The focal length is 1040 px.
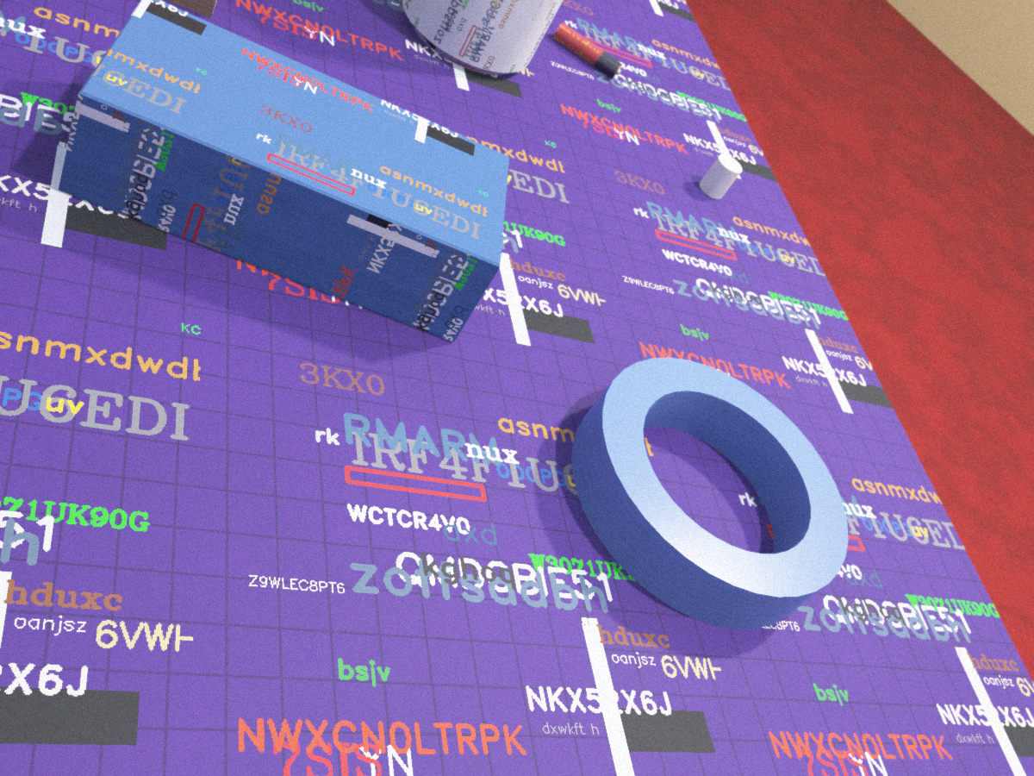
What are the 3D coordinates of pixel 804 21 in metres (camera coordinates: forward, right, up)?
(3.102, 0.858, 1.094)

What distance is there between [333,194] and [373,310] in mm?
53

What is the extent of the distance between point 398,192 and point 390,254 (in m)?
0.02

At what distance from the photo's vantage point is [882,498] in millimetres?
476

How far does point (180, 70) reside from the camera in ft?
1.22

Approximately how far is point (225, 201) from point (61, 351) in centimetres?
7.9

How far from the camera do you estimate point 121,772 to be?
0.832 ft

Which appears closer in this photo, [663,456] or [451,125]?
[663,456]

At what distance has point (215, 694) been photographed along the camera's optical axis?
0.907 ft

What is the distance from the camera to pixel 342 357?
0.38 metres

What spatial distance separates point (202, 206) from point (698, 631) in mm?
232

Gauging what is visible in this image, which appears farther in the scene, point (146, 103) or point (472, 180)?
point (472, 180)

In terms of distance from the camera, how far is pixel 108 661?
0.883ft

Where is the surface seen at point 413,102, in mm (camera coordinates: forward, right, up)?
(512, -51, 141)

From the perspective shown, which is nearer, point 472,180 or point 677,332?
point 472,180

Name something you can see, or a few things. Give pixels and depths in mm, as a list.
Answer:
- box (288, 170): 362 mm
- battery (588, 51): 624 mm

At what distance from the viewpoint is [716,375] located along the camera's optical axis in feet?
1.43

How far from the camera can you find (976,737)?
0.40 metres
